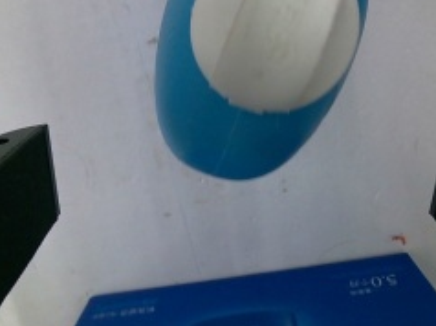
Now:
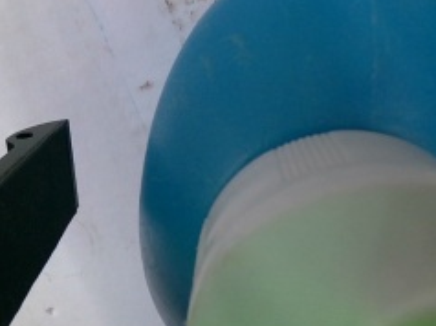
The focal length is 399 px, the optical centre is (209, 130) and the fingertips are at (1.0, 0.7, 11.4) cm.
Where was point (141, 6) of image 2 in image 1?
out of view
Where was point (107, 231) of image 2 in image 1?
[102, 167]
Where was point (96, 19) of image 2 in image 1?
out of view
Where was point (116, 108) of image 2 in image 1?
[125, 57]
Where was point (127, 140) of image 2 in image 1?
[131, 85]
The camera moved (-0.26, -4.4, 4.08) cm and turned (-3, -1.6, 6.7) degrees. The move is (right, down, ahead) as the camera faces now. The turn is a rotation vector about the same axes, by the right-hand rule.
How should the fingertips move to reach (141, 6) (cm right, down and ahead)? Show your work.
Same point in image 1: out of view, so can't triangulate
Estimated depth ≈ 20.7 cm
Right of the camera = (x - centre x) × depth / focal length = (141 - 209) × 20.7 / 399 = -3.5 cm
Down from the camera = (y - centre y) × depth / focal length = (6 - 130) × 20.7 / 399 = -6.4 cm
Offset = (right, down, depth) - fingertips = (-3.5, -6.4, 20.7) - (1.0, 0.7, 11.4) = (-4.5, -7.1, 9.3) cm
If I closed now, would that point be between the fingertips? no
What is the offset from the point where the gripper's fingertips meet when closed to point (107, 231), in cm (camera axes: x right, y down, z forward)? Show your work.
Same point in image 1: (102, 167)
Lens distortion: small
With the camera's turn undone = (102, 167) rotated by (3, 1.6, -6.7) degrees = (118, 157)
Parallax in y = 157 - 231 = -74 px
Pixels from centre = 157 - 130 = 27 px
Depth = (focal length × move down - pixels from centre × move ahead) / parallax = (399 × (-4.4) - 27 × 4.08) / (-74) = (-1755.6 - 110.16) / (-74) = -1865.76 / (-74) = 25.2 cm
Right of the camera = (x - centre x) × depth / focal length = (107 - 209) × 25.2 / 399 = -6.4 cm
Down from the camera = (y - centre y) × depth / focal length = (231 - 130) × 25.2 / 399 = 6.4 cm
Offset = (right, down, depth) - fingertips = (-6.4, 6.4, 25.2) - (1.0, 0.7, 11.4) = (-7.4, 5.7, 13.8) cm
If I closed now, would that point be between the fingertips? no
